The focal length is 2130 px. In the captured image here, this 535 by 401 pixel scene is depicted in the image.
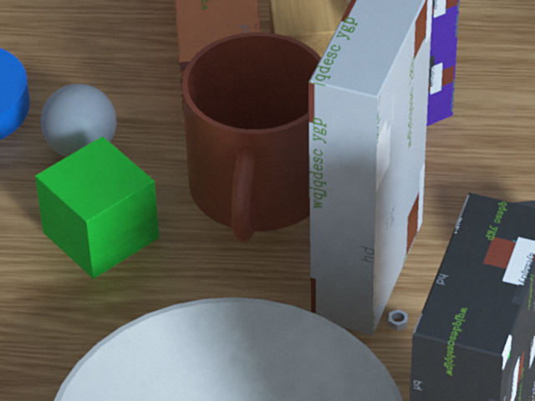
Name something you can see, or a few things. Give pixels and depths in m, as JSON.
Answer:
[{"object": "box", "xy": [367, 157], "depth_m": 1.026}, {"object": "nut", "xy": [399, 316], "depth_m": 1.127}]

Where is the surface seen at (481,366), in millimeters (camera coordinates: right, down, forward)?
(88, 68, 877)

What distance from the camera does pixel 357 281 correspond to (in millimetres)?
1094

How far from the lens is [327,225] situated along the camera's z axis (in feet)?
3.52

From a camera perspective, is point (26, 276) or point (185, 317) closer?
point (185, 317)

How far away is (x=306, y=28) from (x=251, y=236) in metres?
0.15

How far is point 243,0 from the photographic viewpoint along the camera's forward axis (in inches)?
49.34

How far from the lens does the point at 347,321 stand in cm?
111.9

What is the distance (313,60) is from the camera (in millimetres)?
1164

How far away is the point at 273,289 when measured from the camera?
1145 mm

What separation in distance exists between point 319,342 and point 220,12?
0.26 m

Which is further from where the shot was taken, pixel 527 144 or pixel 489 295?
pixel 527 144

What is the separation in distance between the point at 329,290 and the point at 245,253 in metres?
0.07

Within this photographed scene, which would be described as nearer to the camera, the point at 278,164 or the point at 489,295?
the point at 489,295

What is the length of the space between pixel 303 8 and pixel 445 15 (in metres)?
0.10

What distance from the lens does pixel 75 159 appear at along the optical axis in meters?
1.15

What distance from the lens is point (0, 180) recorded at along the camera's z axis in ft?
3.96

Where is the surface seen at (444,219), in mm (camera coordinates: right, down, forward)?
(98, 10, 1178)
